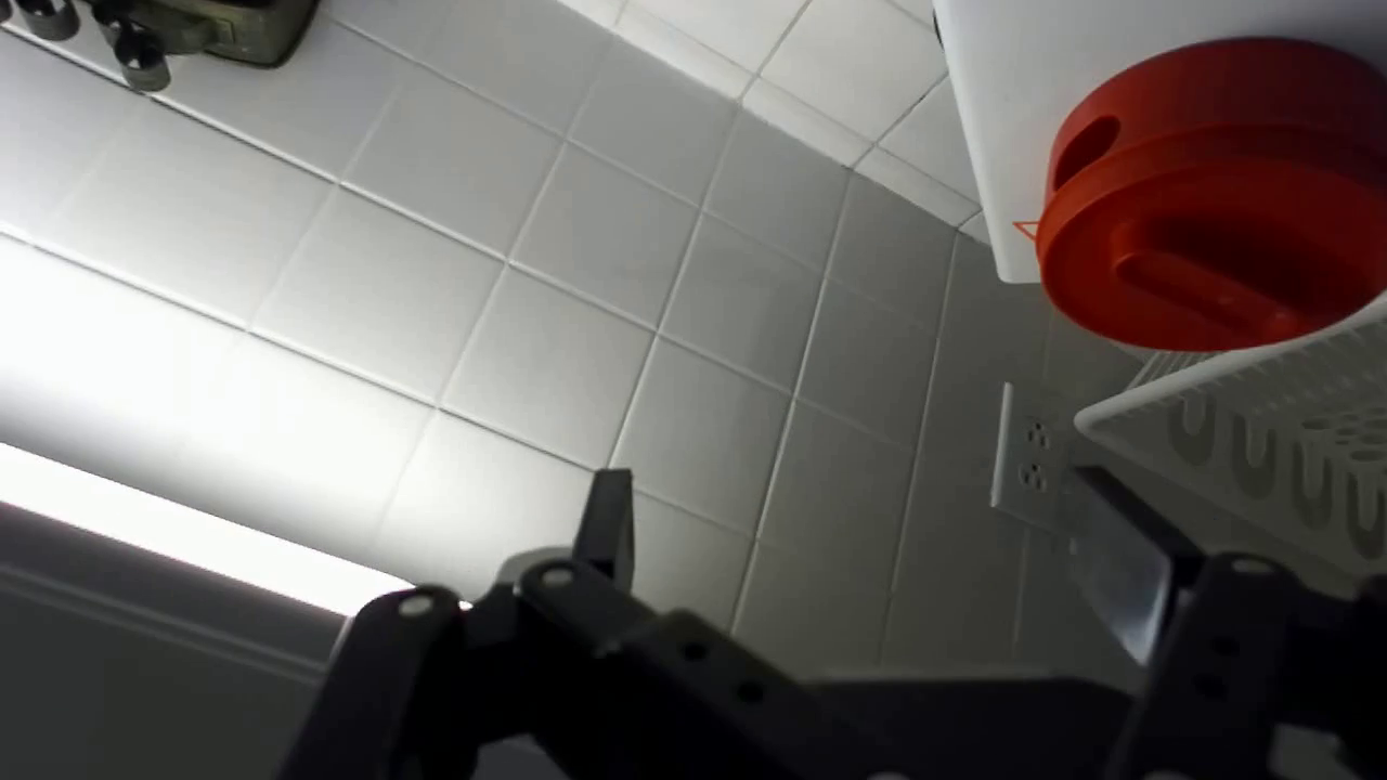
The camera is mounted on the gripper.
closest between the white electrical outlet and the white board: The white board.
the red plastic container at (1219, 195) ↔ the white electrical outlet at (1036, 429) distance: 15.9 inches.
